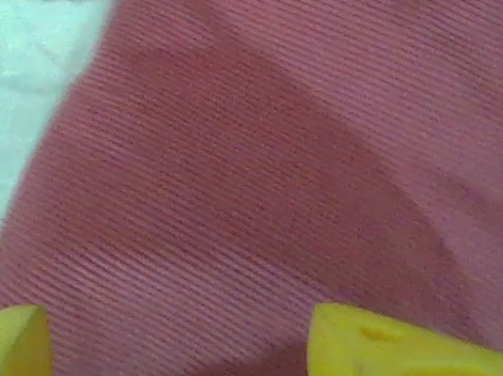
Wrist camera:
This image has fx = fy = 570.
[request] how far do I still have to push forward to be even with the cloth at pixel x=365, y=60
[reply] 0.057 meters
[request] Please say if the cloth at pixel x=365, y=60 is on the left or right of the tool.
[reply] right
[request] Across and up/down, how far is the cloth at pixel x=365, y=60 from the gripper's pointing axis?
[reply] right by 0.044 meters, up by 0.026 meters
